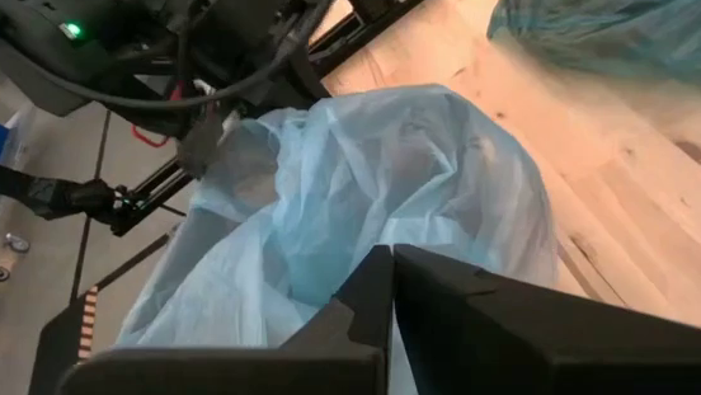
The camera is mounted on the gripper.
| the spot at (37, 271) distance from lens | 2.87 metres |
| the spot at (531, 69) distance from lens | 0.46 metres |
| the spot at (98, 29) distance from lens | 0.24 metres |
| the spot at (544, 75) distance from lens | 0.45 metres |
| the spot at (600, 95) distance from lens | 0.40 metres |
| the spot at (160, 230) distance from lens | 2.21 metres |
